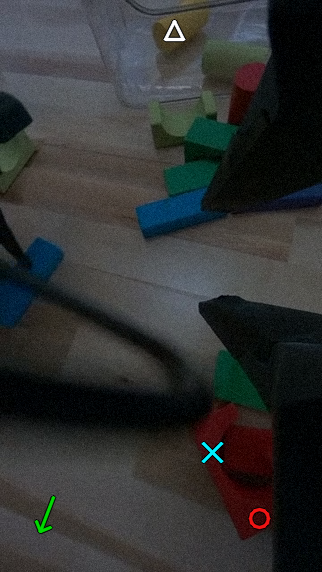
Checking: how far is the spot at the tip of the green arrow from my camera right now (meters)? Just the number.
0.182

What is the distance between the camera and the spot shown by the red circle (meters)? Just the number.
0.149

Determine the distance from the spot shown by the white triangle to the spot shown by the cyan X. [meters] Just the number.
0.394

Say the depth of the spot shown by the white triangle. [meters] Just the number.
0.306

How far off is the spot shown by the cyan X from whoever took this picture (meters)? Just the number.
0.161

